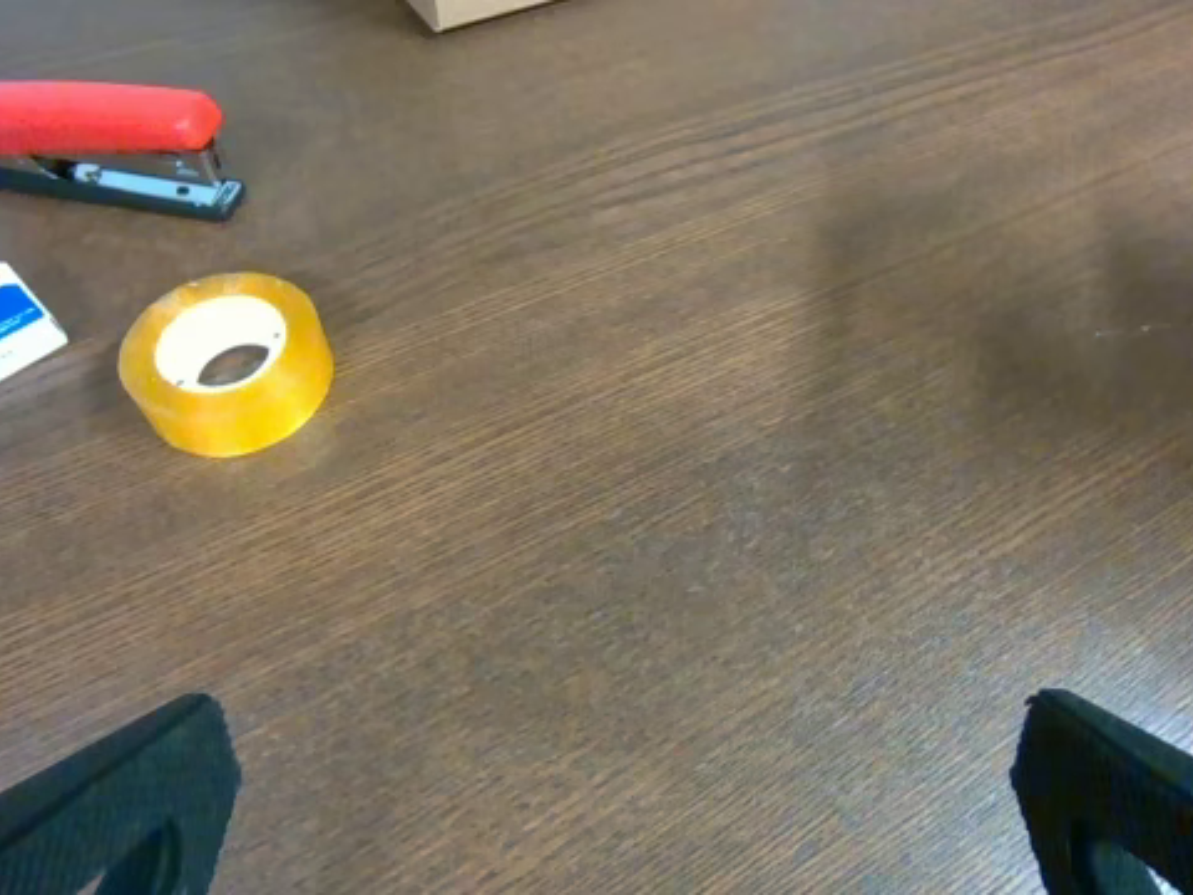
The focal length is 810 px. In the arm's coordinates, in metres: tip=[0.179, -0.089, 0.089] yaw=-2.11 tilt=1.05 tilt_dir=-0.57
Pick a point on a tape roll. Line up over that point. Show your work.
Tape roll: at (227, 312)
Where the gripper would land: (603, 854)
Error right in the picture ≈ -0.117 m
Error up in the picture ≈ 0.141 m
Picture right, in the arm's axes = (cos(yaw), sin(yaw)) = (cos(-2.11), sin(-2.11)) = (-0.513, -0.858)
Picture up, in the arm's axes = (-sin(yaw), cos(yaw)) = (0.858, -0.513)
Move = error right * picture right + error up * picture up = -0.117 * (-0.513, -0.858) + 0.141 * (0.858, -0.513) = (0.181, 0.028) m
Goal = tip + move = (0.179, -0.089) + (0.181, 0.028) = (0.360, -0.061) m
Distance to move = sqrt(0.181^2 + 0.028^2) = 0.183 m
Already lined up (within 0.02 m)? 0.183 >= 0.02, so no
